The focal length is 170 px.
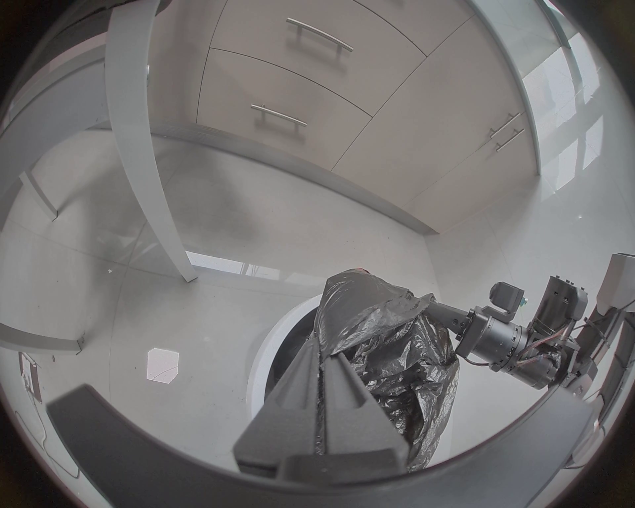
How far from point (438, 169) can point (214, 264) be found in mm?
780

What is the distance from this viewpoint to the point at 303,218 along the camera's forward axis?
1.822ft

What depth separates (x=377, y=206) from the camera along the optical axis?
0.79 meters

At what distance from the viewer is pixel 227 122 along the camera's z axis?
0.37m

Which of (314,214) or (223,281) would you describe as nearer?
(223,281)

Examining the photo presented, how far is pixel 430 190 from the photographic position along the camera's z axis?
60.6 centimetres

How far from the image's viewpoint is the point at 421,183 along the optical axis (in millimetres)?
577

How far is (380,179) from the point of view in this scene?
1.908ft

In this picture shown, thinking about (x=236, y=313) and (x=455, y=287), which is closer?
(x=236, y=313)

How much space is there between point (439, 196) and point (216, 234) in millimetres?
847

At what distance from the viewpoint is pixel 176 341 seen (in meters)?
0.26

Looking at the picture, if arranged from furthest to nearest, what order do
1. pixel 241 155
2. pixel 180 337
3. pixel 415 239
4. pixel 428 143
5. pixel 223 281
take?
pixel 415 239
pixel 241 155
pixel 428 143
pixel 223 281
pixel 180 337

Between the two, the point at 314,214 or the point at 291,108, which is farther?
the point at 314,214

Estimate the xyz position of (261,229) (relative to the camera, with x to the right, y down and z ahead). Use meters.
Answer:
(-0.157, -0.073, 0.462)

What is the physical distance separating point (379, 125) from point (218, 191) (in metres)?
0.50

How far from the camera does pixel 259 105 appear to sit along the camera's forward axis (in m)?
0.34

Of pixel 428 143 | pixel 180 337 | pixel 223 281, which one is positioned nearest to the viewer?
pixel 180 337

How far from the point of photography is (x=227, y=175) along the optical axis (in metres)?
0.47

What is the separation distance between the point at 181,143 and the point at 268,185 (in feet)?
1.20

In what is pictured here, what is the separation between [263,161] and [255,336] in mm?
576

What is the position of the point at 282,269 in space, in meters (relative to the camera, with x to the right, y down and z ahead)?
(-0.090, 0.039, 0.446)

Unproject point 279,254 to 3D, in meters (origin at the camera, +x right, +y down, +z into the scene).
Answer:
(-0.102, -0.002, 0.460)

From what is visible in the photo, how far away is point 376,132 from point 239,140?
0.44 m
